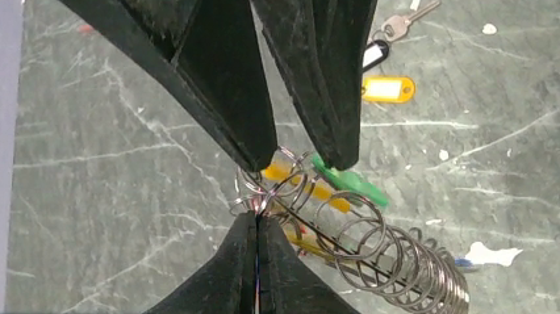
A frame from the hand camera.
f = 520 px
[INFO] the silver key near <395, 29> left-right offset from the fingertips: 11 cm right
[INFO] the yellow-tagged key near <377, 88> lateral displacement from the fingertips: 9 cm right
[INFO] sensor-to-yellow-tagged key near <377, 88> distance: 44 cm
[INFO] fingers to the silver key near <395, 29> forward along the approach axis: 30 cm
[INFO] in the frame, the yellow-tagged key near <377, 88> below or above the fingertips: above
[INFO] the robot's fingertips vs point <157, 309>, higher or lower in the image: higher
